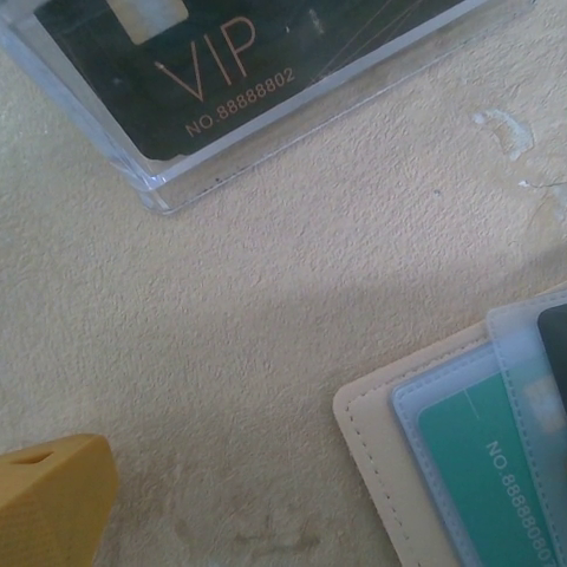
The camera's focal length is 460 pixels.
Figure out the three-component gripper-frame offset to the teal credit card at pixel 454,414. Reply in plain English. For the tool tip to get to the teal credit card at pixel 454,414, move it 25mm right, 3mm up and 7mm forward.
